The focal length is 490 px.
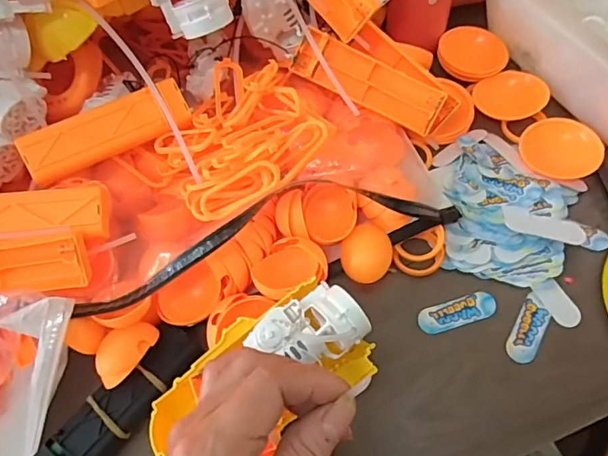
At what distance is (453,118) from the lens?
381mm

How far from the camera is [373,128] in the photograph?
35.5 centimetres

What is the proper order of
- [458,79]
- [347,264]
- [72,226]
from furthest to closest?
1. [458,79]
2. [347,264]
3. [72,226]

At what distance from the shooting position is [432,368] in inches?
12.06

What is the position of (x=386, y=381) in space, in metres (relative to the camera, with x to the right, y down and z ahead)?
(0.052, 0.096, 0.304)

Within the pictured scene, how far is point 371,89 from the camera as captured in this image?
1.168 feet

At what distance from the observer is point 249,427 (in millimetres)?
185

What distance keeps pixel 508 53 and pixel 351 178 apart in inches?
7.37

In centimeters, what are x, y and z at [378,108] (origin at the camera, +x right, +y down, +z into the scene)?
(5.5, -8.8, 35.7)

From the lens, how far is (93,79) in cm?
35.3

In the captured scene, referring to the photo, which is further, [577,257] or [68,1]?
[577,257]

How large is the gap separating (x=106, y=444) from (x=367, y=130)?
0.866 ft

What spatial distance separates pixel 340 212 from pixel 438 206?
2.66 inches

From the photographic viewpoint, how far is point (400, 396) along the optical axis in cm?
29.9

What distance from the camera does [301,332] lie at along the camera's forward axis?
0.933 ft

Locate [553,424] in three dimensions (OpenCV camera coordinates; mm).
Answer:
(146, 115, 286)

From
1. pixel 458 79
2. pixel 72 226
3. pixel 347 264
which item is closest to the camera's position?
pixel 72 226

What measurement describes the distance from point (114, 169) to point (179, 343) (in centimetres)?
14.1

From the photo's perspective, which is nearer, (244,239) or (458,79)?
(244,239)

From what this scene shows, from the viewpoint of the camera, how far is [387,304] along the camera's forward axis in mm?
328

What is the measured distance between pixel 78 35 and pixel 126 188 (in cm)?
10.5

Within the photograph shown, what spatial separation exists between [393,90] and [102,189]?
213mm

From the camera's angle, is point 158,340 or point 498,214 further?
point 498,214
